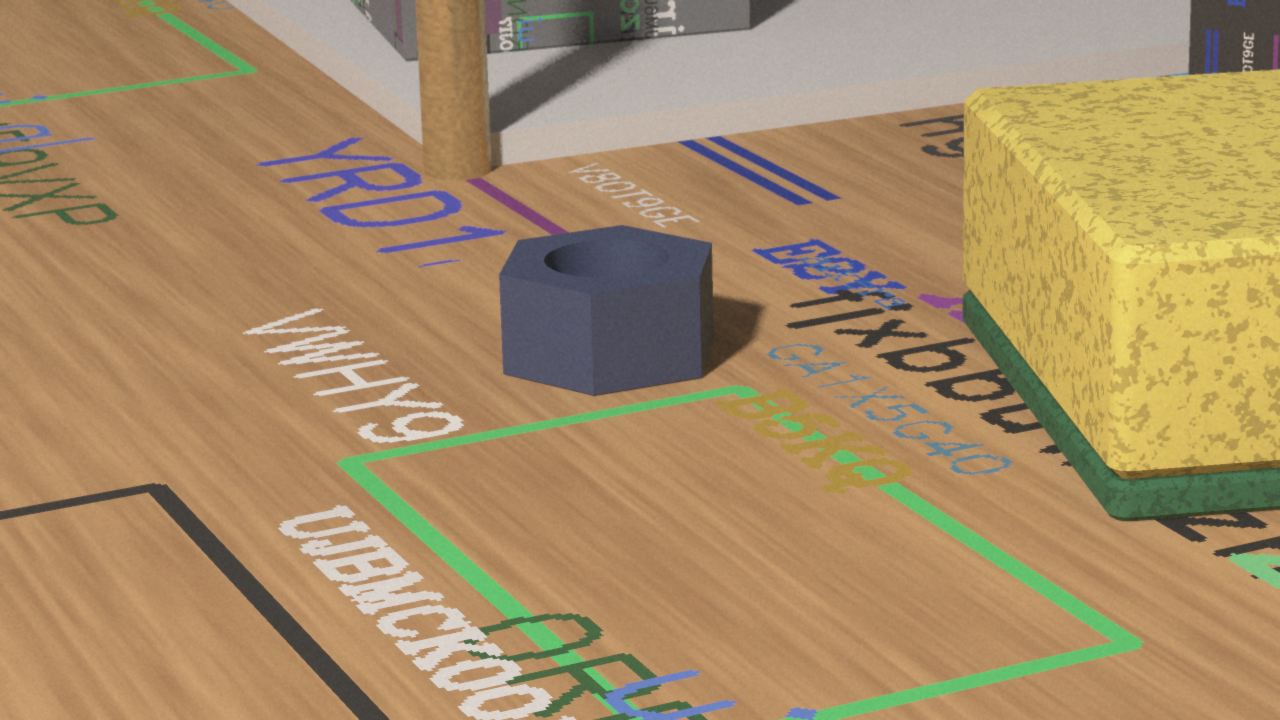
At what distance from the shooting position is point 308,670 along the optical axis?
0.42 meters

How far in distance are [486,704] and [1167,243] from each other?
0.12m

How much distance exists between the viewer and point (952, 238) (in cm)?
59.0

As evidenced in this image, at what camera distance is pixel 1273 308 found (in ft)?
1.49

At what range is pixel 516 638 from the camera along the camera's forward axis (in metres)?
0.43

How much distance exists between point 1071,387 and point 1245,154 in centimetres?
4.7

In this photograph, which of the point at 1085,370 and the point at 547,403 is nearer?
the point at 1085,370

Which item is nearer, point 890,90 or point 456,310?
point 456,310

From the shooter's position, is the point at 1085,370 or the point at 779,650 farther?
the point at 1085,370

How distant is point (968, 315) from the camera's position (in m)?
0.54

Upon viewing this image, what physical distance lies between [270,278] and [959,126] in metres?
0.16

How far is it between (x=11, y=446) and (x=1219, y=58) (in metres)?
0.27

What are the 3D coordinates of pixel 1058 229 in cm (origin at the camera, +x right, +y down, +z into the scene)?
(6.1, -1.9, 47.7)

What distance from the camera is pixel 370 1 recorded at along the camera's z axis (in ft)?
2.38

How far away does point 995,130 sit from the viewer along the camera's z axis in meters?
0.51

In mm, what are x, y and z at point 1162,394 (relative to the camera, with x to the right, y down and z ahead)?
(72, 5, 454)

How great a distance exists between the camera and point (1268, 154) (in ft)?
1.61
